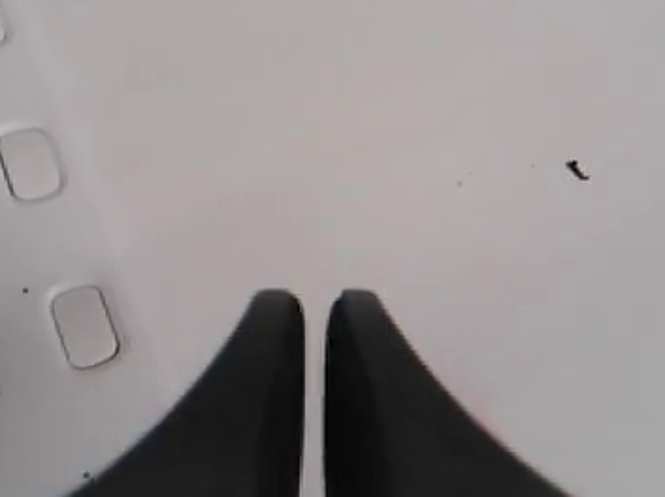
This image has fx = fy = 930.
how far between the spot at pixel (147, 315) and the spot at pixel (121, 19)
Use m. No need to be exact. Around 0.10 m, point to point.
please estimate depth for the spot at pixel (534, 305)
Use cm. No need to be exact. Roughly 27 cm.
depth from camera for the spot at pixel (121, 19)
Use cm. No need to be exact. I'd say 27 cm.
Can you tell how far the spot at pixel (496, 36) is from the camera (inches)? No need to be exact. Around 12 in.
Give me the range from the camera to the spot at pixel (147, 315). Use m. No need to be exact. The camera is 0.22 m from the spot at pixel (147, 315).
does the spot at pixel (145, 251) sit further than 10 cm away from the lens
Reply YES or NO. YES
